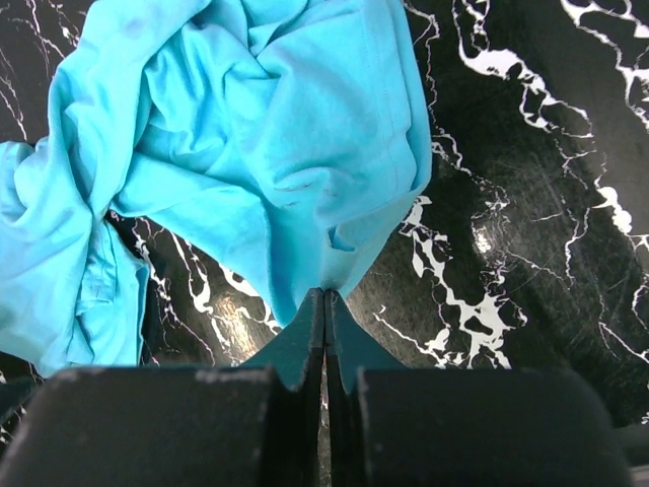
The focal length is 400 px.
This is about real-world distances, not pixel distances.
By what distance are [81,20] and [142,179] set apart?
141 millimetres

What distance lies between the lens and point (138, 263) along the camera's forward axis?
0.324m

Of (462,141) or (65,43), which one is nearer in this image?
(462,141)

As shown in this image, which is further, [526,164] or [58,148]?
[58,148]

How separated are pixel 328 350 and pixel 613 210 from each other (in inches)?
8.25

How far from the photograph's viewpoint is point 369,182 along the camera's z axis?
0.229 m

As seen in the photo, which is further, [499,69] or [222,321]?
[222,321]

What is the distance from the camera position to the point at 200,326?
32.6cm

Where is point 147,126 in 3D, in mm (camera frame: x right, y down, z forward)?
(-128, -86, 279)

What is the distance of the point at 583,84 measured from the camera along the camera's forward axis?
0.214 meters

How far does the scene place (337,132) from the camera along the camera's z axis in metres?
0.223

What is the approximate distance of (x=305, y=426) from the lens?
1.98 inches

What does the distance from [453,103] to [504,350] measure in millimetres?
158

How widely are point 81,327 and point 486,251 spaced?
1.131 feet

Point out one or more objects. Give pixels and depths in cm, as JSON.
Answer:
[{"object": "turquoise t-shirt", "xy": [254, 152], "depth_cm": 23.7}]

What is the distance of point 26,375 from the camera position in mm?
407

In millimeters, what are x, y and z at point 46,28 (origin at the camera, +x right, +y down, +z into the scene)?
(-229, -177, 318)

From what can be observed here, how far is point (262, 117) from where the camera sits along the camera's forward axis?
0.238m
